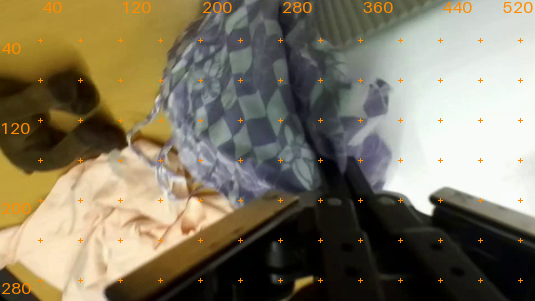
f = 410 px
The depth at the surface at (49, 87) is 39.2 centimetres.
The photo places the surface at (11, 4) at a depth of 38.9 centimetres.
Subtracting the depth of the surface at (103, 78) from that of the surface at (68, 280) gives 19.0 centimetres.
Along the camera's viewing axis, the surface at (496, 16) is 20.8 centimetres out.
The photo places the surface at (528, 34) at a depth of 21.1 centimetres.
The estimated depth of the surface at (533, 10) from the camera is 20.5 centimetres.
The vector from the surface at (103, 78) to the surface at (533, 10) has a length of 37.8 centimetres.
